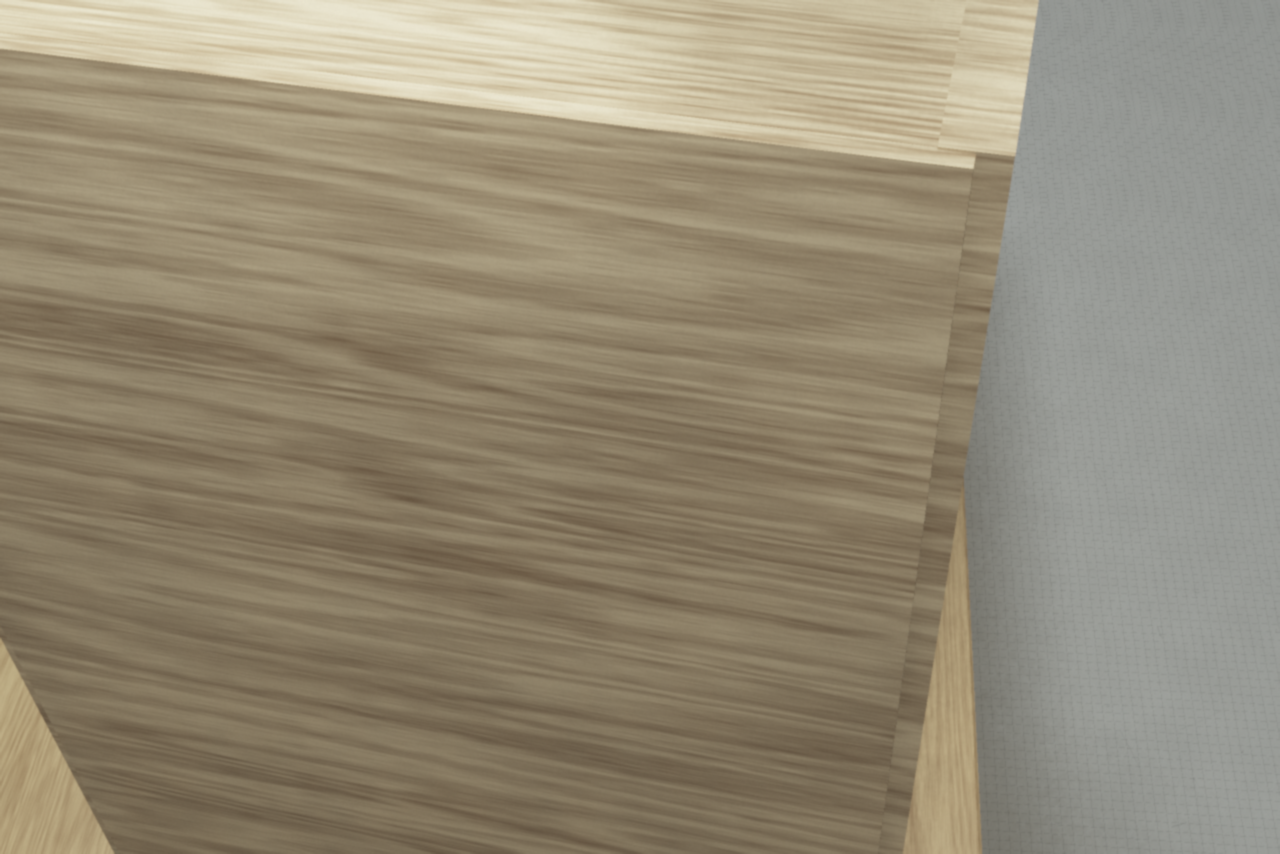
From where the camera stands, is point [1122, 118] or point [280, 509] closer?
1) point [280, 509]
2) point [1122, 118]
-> 1
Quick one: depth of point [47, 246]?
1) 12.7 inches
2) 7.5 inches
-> 1
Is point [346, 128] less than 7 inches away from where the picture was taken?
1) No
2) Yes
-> 1
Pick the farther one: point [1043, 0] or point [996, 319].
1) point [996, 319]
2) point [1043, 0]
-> 2
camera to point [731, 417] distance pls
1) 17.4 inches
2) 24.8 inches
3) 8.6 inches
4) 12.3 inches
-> 4
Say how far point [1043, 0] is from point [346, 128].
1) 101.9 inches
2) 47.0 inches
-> 1
